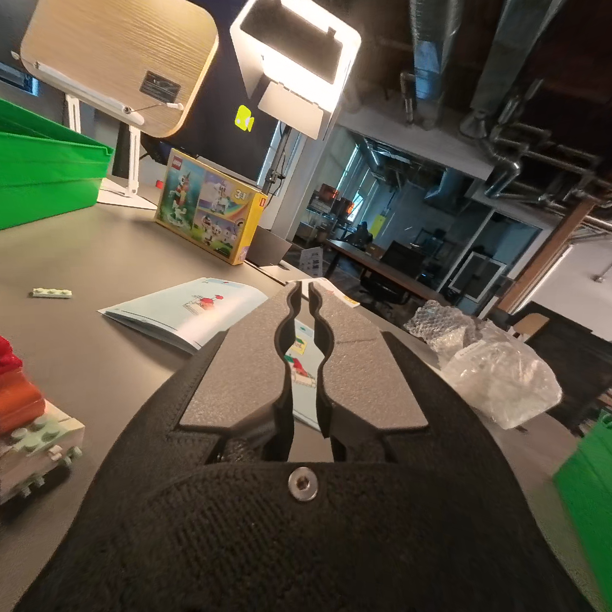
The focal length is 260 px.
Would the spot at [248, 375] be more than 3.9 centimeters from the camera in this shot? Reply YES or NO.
YES

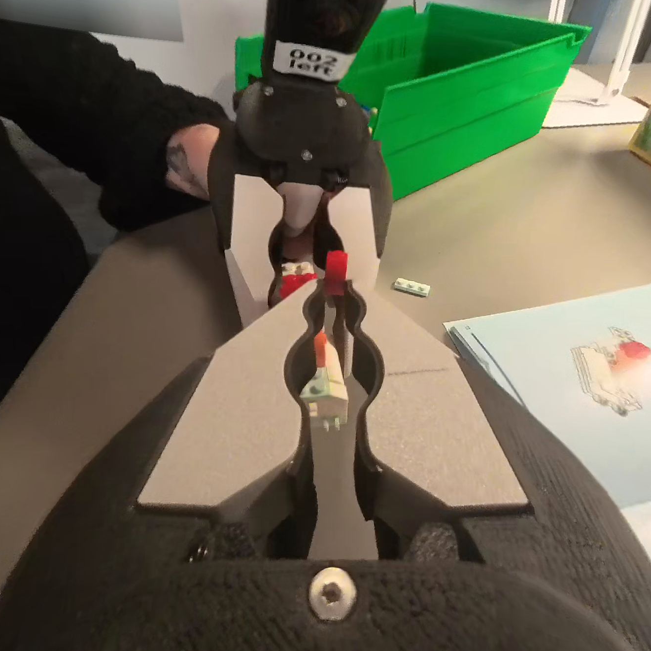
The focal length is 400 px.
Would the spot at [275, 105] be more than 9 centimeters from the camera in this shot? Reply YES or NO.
YES

